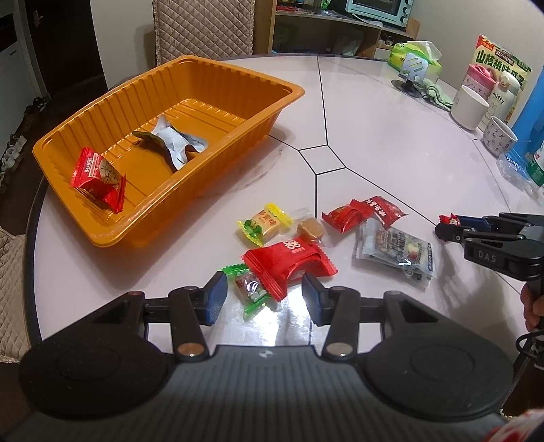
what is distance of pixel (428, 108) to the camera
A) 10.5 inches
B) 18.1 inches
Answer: B
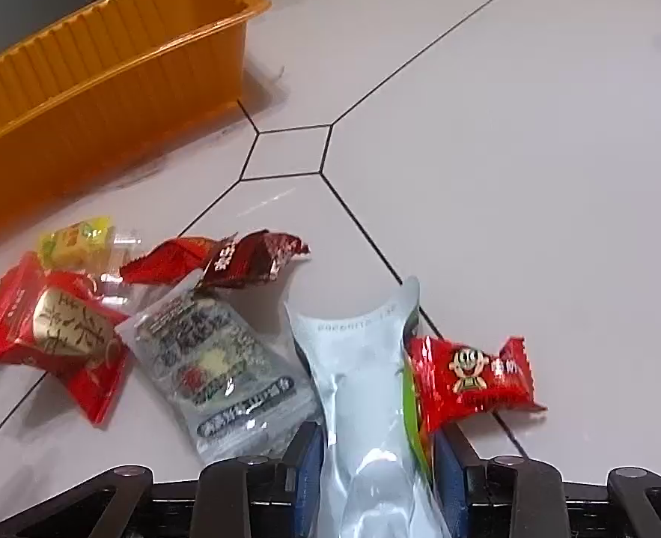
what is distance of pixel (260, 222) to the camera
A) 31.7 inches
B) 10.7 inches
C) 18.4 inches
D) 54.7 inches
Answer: B
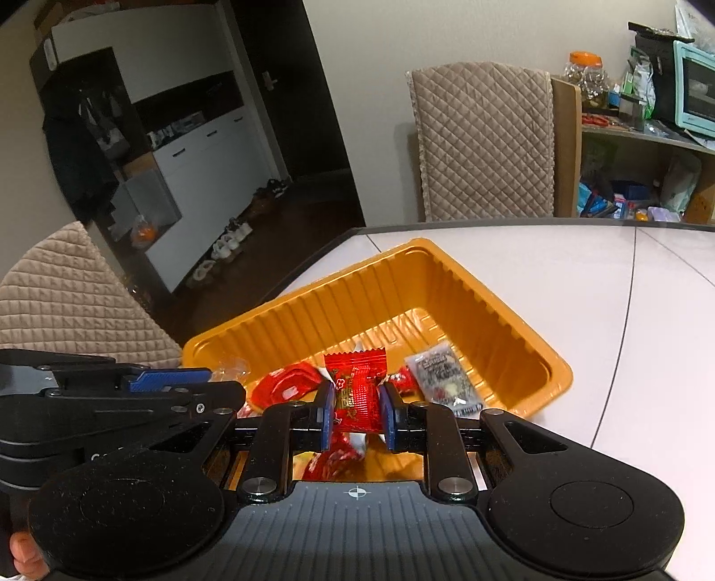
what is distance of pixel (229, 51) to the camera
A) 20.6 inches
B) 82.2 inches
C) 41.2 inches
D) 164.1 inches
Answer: B
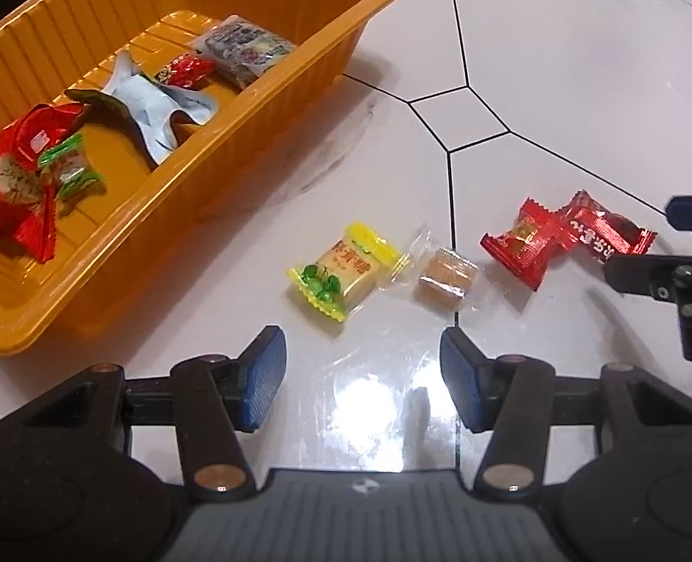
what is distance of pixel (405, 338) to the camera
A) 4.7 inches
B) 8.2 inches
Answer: B
